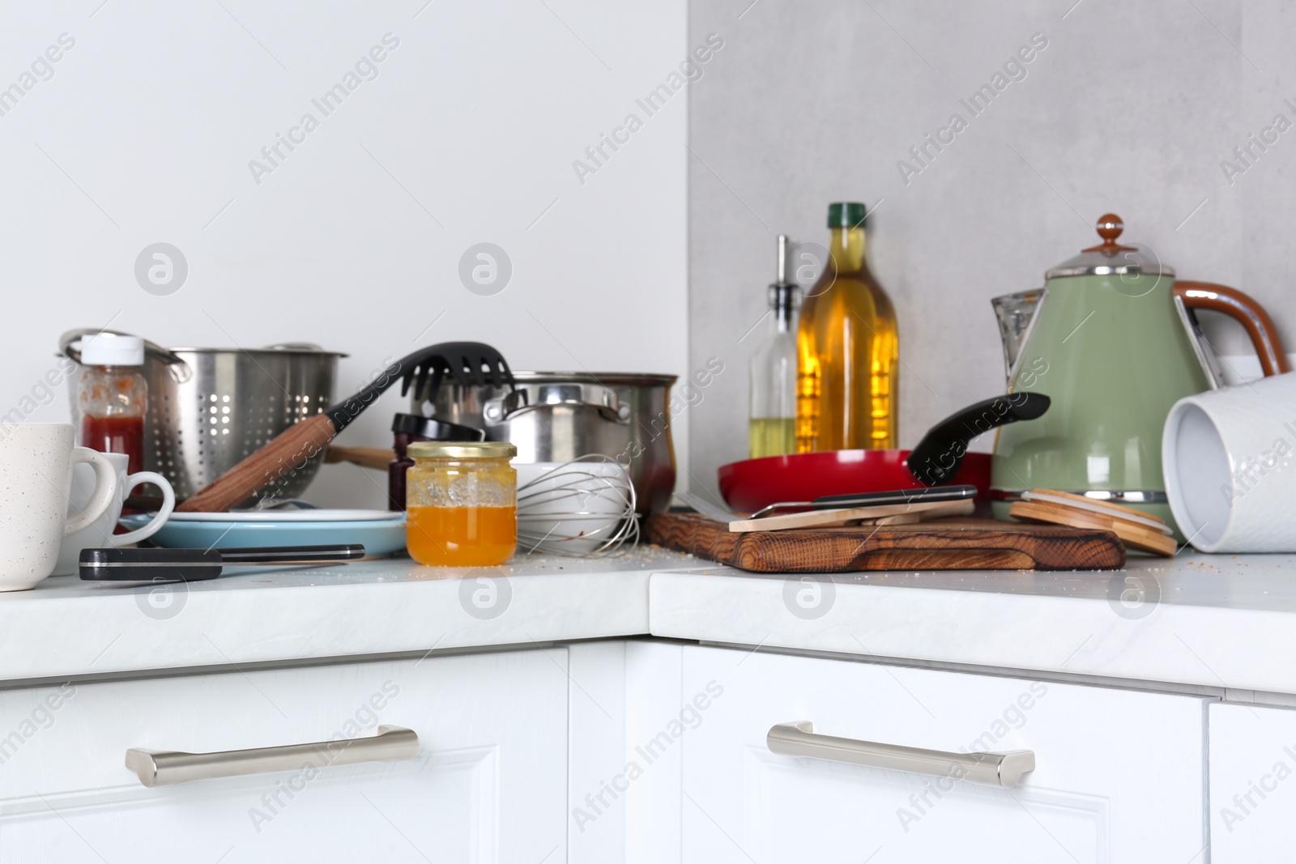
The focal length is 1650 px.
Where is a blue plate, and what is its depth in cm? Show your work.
Pixel: (278, 534)
Edges: (122, 521), (402, 537)
Size in pixels = √((402 - 122)² + (537 - 521)²) = 280 px
Physical size ≈ 20.2 cm
Depth = focal length · physical size / size in pixels = 1650 · 20.2 / 280 = 119.0 cm
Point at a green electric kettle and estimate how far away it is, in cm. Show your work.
Pixel: (1110, 372)
Edges: (1006, 517), (1172, 271)
Size in pixels = √((1172 - 1006)² + (517 - 271)²) = 297 px
Physical size ≈ 23.1 cm
Depth = focal length · physical size / size in pixels = 1650 · 23.1 / 297 = 128.3 cm
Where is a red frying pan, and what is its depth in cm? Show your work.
Pixel: (879, 462)
Edges: (721, 494), (1047, 408)
Size in pixels = √((1047 - 721)² + (494 - 408)²) = 337 px
Physical size ≈ 27.3 cm
Depth = focal length · physical size / size in pixels = 1650 · 27.3 / 337 = 133.7 cm
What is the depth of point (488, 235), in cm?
167.7
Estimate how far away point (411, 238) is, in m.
1.626
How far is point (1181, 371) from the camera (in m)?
1.275
